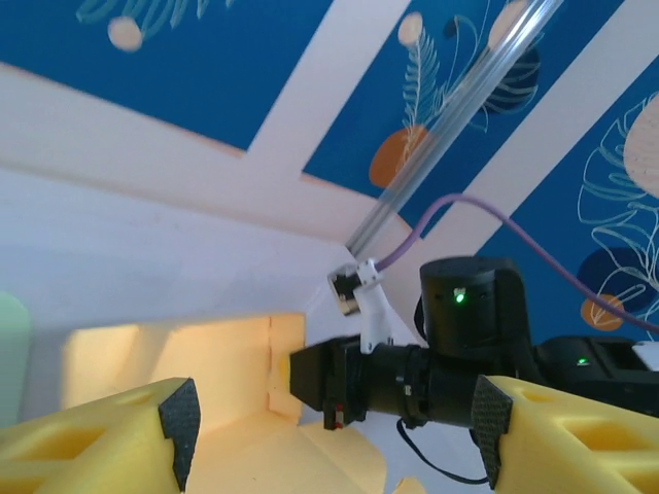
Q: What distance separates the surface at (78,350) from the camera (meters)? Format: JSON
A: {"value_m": 0.248}
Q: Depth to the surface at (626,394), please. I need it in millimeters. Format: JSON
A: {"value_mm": 243}
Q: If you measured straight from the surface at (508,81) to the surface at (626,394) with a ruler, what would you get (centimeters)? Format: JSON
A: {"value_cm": 74.5}
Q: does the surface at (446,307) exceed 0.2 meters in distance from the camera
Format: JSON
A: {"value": true}
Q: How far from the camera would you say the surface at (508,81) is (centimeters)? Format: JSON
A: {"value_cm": 82.4}
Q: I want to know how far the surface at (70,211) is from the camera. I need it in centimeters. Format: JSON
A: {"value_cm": 50.9}
